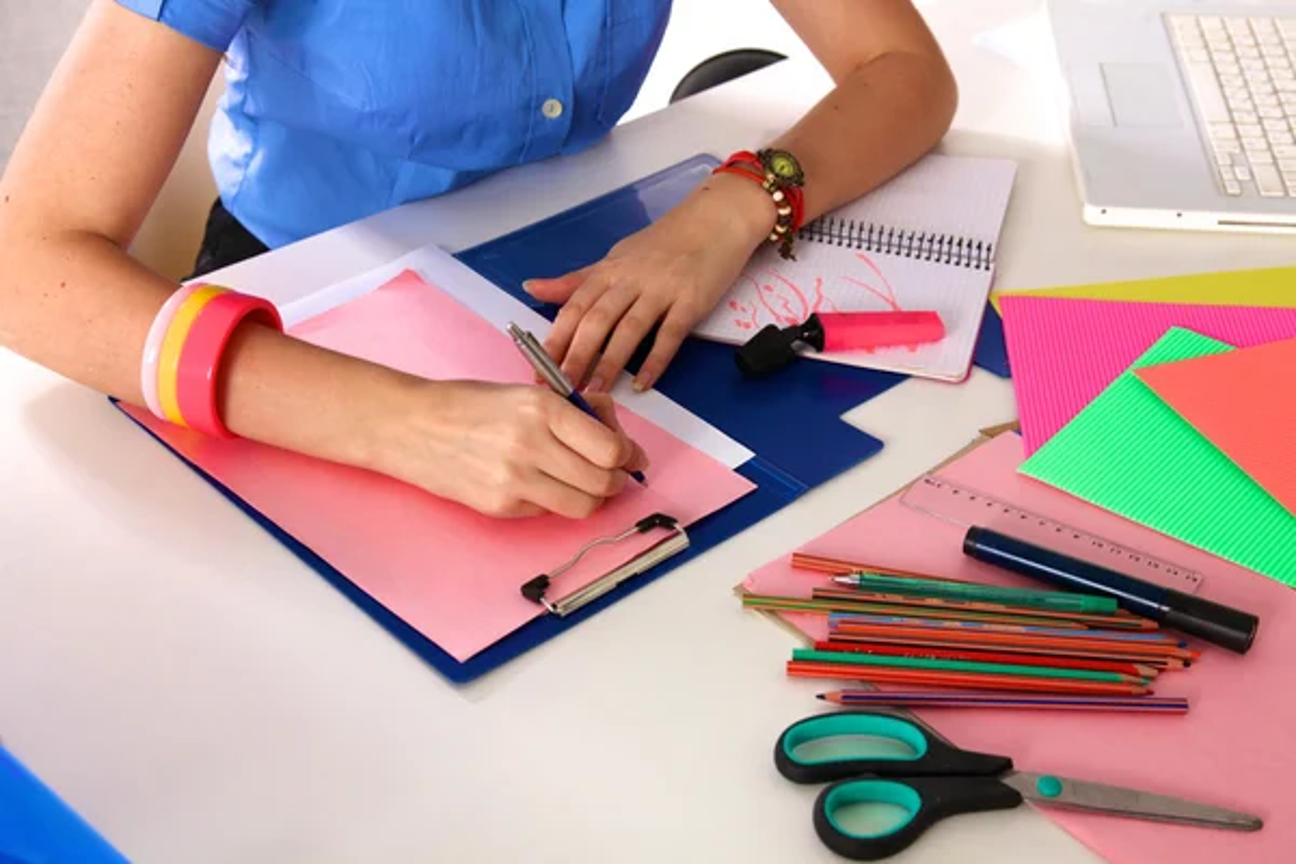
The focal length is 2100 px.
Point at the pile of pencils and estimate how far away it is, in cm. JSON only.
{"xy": [981, 644], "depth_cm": 99.4}
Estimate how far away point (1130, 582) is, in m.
1.024
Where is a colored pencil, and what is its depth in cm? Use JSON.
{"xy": [1003, 703], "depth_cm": 97.3}
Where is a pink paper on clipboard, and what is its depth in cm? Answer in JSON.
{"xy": [435, 532], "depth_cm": 108.3}
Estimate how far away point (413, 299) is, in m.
1.270
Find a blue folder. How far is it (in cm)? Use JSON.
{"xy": [698, 383], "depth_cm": 120.8}
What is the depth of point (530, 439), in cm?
107.8
